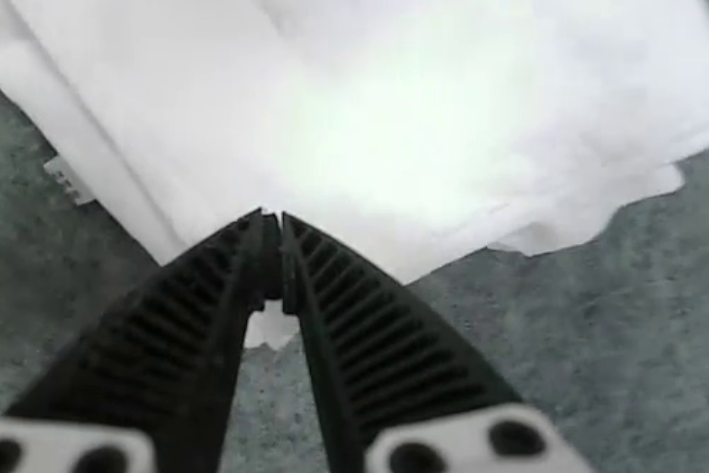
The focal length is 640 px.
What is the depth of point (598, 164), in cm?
16.6
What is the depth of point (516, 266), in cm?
20.0
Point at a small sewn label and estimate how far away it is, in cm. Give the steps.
Location: (58, 168)
Edges: (50, 160), (88, 202)
Size in the image = √((88 − 50)² + (202 − 160)²) = 57 px
True size ≈ 1.6 cm
Depth = focal length × true size ÷ size in the image = 640 × 1.6 ÷ 57 = 18.0 cm
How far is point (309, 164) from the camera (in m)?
0.172
